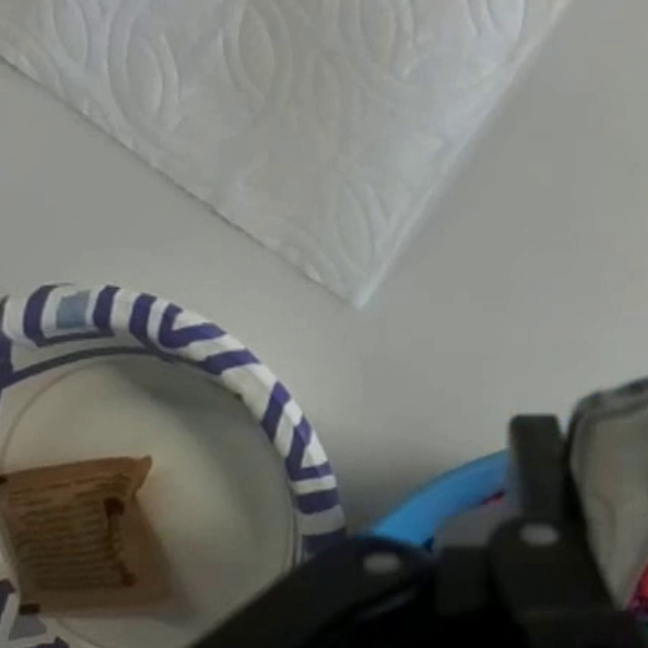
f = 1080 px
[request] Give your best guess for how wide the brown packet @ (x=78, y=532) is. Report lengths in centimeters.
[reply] 4.7 centimeters
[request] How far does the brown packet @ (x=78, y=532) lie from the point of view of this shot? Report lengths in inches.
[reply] 13.2 inches
